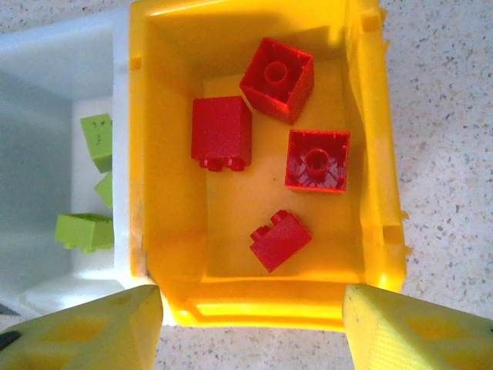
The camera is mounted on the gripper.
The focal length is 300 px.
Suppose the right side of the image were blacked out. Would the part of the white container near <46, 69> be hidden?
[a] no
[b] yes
[a]
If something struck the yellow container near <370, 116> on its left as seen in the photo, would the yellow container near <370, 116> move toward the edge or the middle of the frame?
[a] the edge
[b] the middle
[a]
